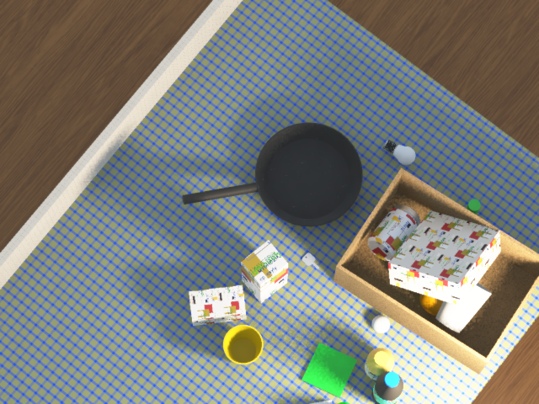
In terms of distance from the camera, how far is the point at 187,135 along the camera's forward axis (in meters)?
4.32

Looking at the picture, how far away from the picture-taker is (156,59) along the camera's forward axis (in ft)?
16.92

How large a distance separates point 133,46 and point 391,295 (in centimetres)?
129.6

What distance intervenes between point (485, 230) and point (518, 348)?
0.95m

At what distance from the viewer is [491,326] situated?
4.21 metres

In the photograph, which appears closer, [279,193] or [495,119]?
[279,193]

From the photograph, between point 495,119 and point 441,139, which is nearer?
point 441,139

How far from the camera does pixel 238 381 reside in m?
4.19

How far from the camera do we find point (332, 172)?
4.29 meters

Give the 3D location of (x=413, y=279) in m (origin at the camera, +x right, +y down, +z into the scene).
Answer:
(0.305, 0.163, 4.034)

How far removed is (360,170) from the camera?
4256 millimetres

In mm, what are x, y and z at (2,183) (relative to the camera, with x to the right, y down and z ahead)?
(-712, -50, 5078)

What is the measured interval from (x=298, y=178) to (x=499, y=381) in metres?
1.00

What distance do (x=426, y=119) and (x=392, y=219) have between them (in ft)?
1.01

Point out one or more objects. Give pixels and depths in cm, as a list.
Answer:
- bulb (401, 152): 426.9 cm

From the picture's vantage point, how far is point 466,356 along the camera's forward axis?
4.09 m

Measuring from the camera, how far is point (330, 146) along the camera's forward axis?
4308mm

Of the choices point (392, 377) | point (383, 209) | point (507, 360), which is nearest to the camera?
point (392, 377)
